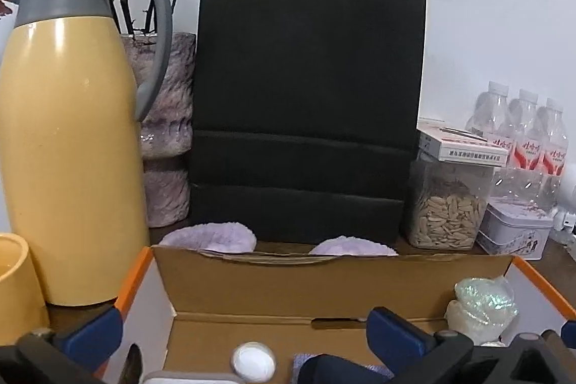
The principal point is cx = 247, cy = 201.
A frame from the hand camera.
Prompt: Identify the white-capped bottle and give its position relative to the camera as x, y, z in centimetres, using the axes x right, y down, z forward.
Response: [0.6, 9.8, 25.0]

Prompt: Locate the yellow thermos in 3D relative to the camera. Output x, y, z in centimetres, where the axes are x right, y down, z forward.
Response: [-13.7, -6.3, 26.3]

